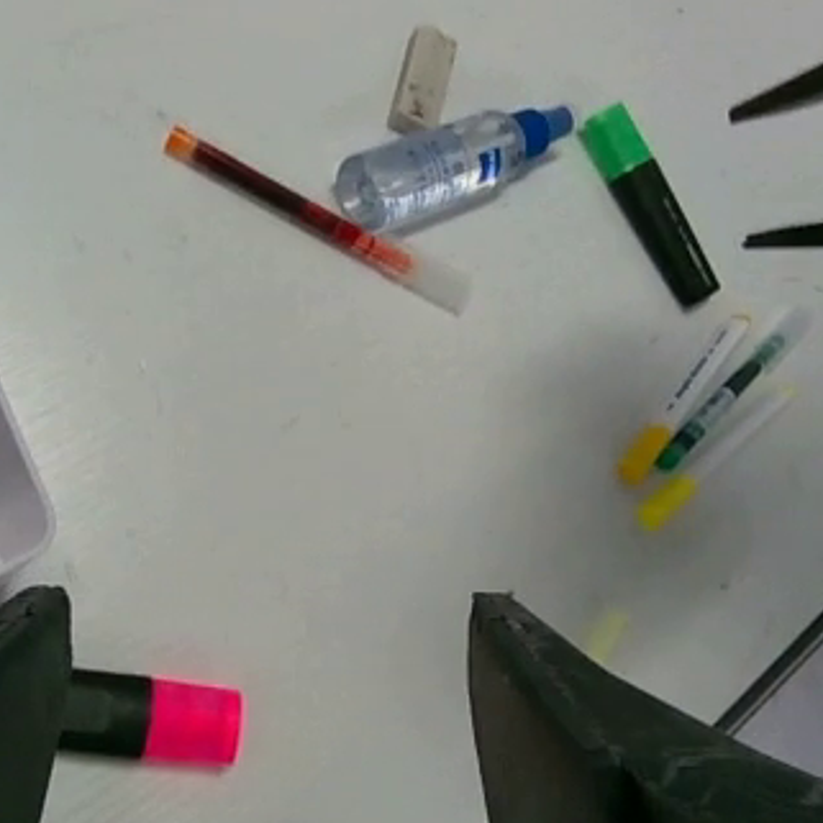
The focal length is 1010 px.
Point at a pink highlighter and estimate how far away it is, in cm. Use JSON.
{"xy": [119, 714], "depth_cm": 32.3}
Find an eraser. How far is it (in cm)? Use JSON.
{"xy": [432, 52], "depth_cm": 45.6}
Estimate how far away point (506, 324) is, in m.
0.448
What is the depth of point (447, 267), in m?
0.440
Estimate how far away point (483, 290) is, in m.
0.448
